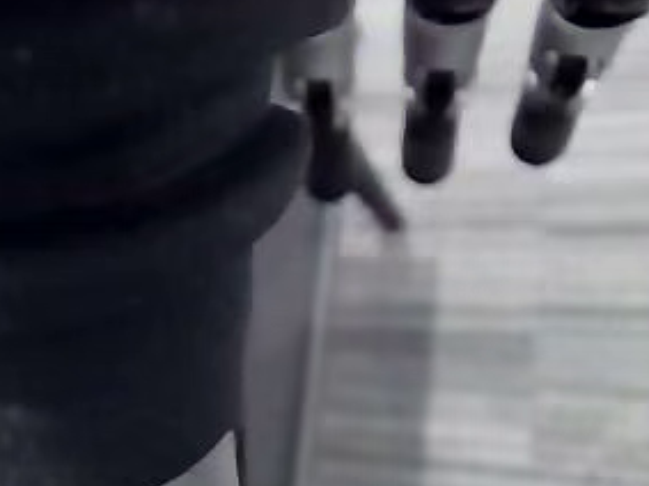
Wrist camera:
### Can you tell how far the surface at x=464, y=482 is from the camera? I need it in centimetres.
58.1 cm

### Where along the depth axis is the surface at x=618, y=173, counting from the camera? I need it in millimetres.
601 mm

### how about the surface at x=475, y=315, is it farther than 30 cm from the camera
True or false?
true

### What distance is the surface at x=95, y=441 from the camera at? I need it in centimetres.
7.4 cm

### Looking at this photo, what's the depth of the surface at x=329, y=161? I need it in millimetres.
185 mm

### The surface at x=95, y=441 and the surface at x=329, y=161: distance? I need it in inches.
4.8 in

